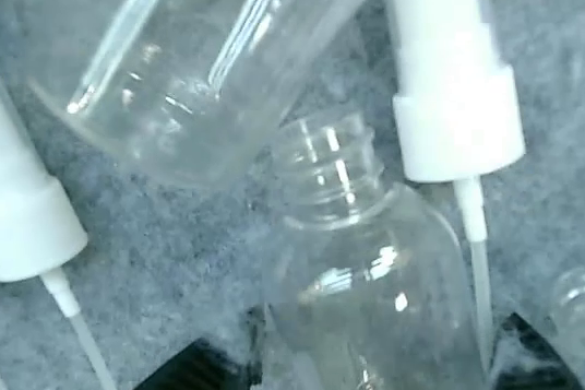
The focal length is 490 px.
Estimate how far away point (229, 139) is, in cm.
11.2
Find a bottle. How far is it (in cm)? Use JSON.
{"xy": [370, 296], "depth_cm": 11.7}
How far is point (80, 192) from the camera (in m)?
0.121
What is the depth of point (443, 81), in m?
0.088
